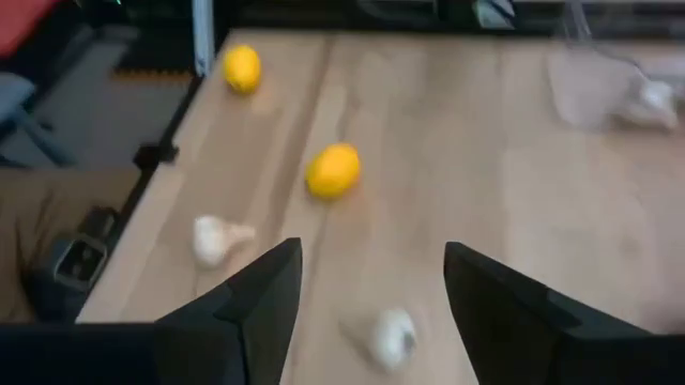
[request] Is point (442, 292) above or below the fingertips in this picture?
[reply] In the picture, point (442, 292) is below the fingertips.
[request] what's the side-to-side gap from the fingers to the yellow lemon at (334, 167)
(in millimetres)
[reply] Close to 23 millimetres left.
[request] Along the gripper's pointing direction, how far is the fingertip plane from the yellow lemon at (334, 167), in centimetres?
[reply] 25.4 centimetres.
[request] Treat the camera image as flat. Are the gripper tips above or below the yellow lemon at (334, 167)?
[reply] In the camera image, the gripper tips are below the yellow lemon at (334, 167).
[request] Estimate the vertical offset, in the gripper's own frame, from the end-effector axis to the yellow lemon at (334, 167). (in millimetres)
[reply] Shift 46 millimetres down.
